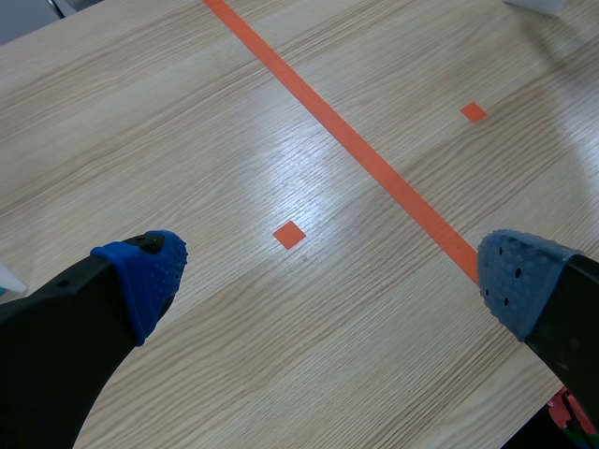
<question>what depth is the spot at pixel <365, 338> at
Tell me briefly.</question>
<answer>Depth: 27.2 centimeters.</answer>
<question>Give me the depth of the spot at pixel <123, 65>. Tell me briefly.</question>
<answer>About 39.9 centimeters.</answer>
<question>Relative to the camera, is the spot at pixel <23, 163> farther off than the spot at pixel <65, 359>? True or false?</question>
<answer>true</answer>
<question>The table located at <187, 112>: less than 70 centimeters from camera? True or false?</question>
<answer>true</answer>
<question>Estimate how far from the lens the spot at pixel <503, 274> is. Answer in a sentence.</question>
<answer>It's roughly 9.6 centimeters from the lens.</answer>
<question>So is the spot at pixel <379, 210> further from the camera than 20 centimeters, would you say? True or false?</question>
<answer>true</answer>
